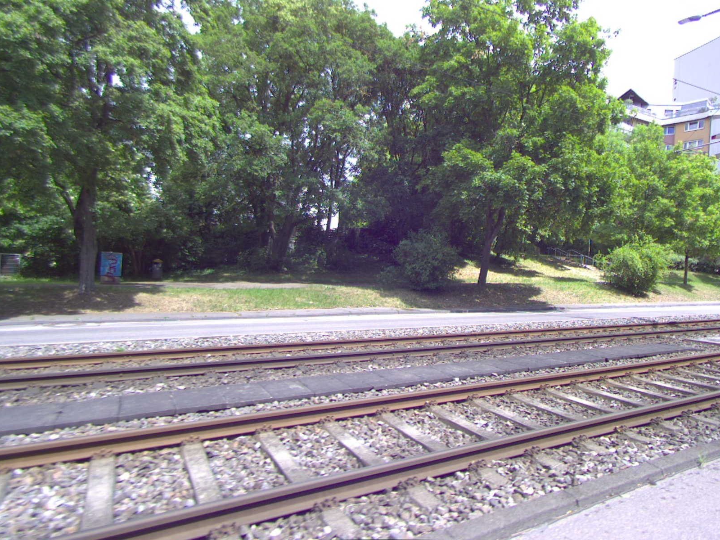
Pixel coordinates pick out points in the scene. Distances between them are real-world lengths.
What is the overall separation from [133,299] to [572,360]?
43.8 feet

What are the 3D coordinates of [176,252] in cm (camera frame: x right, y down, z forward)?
(-1104, -98, 2731)

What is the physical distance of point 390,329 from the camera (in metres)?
10.1

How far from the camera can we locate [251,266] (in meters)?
27.0

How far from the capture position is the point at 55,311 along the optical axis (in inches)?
508

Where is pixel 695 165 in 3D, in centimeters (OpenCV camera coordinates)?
(2579, -772, 3274)

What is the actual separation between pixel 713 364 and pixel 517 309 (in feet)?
33.3

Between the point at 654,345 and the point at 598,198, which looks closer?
the point at 654,345

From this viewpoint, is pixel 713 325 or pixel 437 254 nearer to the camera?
pixel 713 325

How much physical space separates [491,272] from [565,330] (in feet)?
67.8

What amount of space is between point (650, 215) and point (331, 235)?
21697 mm

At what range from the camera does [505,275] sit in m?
30.7

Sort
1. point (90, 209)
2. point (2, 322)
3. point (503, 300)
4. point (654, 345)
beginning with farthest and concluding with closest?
1. point (503, 300)
2. point (90, 209)
3. point (2, 322)
4. point (654, 345)

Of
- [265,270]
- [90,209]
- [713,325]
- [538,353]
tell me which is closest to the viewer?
[538,353]

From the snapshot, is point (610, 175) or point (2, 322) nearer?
point (2, 322)

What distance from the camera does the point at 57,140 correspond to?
12.3 meters

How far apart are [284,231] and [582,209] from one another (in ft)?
51.8

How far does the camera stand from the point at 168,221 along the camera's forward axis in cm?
2323

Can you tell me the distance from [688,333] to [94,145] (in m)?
16.1

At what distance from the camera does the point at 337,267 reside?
2725 cm

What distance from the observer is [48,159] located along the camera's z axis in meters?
11.9

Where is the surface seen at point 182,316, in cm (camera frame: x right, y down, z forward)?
(-525, 131, 1341)

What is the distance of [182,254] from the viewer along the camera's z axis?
2739 cm
